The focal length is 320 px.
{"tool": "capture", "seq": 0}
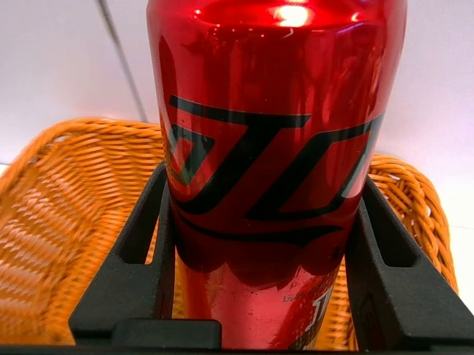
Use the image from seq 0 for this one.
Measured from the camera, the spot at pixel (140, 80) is 23.1 cm away.
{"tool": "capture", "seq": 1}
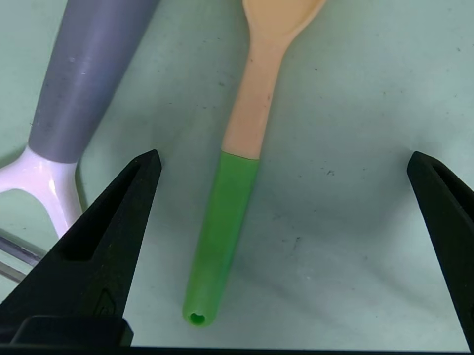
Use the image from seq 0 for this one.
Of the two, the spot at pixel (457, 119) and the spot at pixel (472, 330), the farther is the spot at pixel (457, 119).
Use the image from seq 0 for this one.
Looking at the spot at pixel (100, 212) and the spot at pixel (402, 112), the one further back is the spot at pixel (100, 212).
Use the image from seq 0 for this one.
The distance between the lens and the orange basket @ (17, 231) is 23.4 cm.
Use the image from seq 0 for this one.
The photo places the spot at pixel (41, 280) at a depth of 24.6 cm.
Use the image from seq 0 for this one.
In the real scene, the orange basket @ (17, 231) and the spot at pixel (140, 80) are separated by 14.6 cm, point to point.
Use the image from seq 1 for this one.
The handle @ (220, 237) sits 12.5 cm from the camera.
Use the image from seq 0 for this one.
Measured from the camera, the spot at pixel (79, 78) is 24.2 cm away.
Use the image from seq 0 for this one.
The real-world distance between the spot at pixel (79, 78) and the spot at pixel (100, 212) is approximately 12.5 cm.
